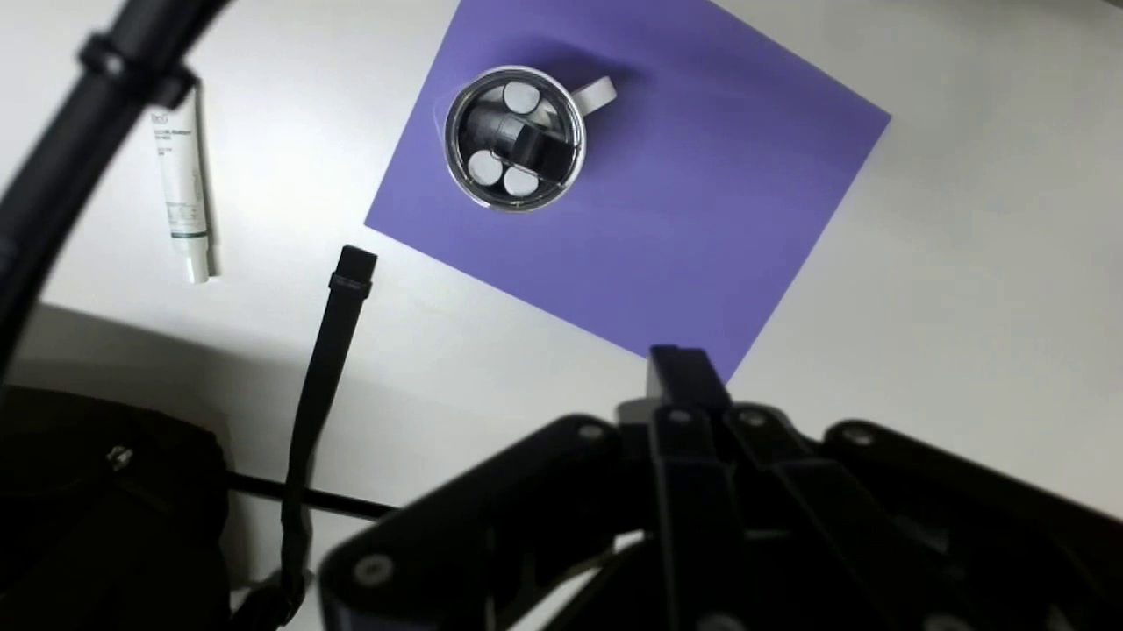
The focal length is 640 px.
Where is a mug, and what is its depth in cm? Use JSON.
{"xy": [516, 143], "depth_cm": 38.8}
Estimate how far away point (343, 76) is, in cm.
45.6
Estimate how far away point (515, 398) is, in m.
0.547
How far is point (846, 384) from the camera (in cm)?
57.0
